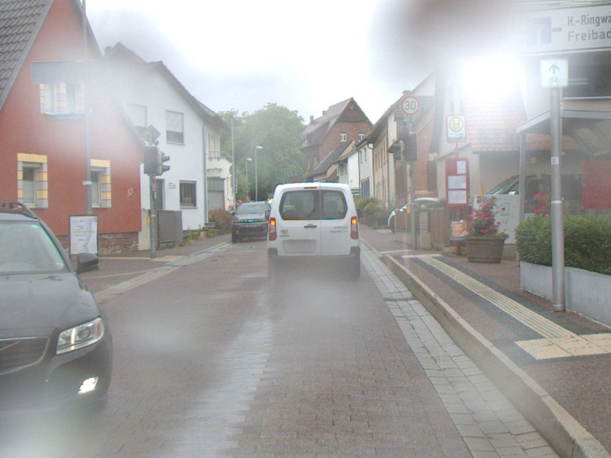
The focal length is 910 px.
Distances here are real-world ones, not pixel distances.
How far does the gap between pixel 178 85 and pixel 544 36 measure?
34.4 m

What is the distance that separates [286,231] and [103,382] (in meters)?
10.4

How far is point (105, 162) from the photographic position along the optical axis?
1116 inches

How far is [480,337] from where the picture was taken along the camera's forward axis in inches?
354

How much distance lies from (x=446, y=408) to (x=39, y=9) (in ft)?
72.1

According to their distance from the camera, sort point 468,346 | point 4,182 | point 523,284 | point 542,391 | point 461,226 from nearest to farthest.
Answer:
point 542,391
point 468,346
point 523,284
point 461,226
point 4,182

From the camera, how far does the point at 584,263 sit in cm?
1076

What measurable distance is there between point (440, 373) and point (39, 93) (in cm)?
2012

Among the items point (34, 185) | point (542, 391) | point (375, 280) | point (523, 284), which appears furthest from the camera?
point (34, 185)

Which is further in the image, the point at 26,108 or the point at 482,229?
the point at 26,108

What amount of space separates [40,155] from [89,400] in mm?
20282

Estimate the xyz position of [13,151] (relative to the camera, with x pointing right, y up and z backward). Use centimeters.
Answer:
(-772, 196, -2455)

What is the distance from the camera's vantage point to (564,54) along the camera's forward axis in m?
11.7

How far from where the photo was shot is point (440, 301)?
38.9ft

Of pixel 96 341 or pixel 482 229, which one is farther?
pixel 482 229

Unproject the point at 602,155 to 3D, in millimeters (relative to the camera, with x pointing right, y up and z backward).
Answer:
(5524, 1301, -16612)

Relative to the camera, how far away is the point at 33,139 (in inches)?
995

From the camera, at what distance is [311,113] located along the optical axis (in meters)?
16.6

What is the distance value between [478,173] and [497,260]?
26.6 ft

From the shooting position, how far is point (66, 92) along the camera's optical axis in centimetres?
2665

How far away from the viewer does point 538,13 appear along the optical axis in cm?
987

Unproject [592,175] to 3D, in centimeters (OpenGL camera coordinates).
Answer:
(454, 80, -1415)

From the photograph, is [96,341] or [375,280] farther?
[375,280]
